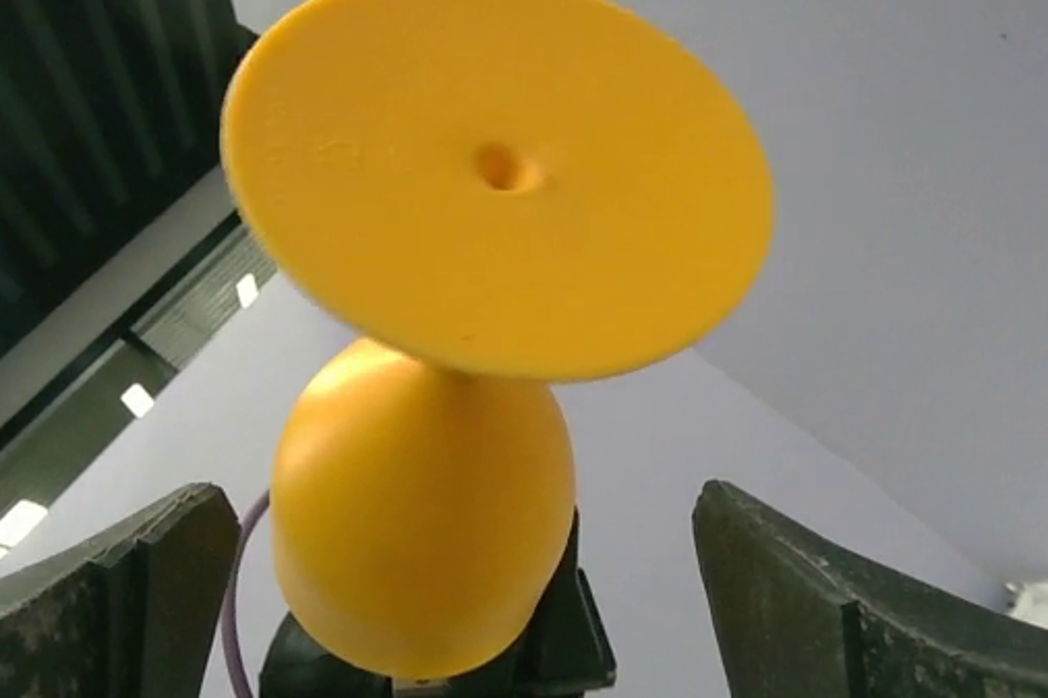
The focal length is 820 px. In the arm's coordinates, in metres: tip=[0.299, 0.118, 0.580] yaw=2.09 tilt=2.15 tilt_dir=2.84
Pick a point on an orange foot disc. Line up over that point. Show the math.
Orange foot disc: at (496, 170)
Spot straight below the gripper: (459, 501)
Gap right in the picture ~ 0.038 m
Gap up in the picture ~ -0.053 m (as if seen from straight overhead; perspective puts the point's pixel above the landing spot)
Picture right, in the arm's axes = (cos(yaw), sin(yaw)) = (cos(2.09), sin(2.09)) = (-0.496, 0.868)
Picture up, in the arm's axes = (-sin(yaw), cos(yaw)) = (-0.868, -0.496)
Move = gap right * picture right + gap up * picture up = 0.038 * (-0.496, 0.868) + (-0.053) * (-0.868, -0.496) = (0.027, 0.059) m
New position = tip + move = (0.299, 0.118) + (0.027, 0.059) = (0.326, 0.177) m
Length of the move = sqrt(0.027**2 + 0.059**2) = 0.065 m
Lined up to begin with (within 0.02 m)? 0.065 >= 0.02, so no
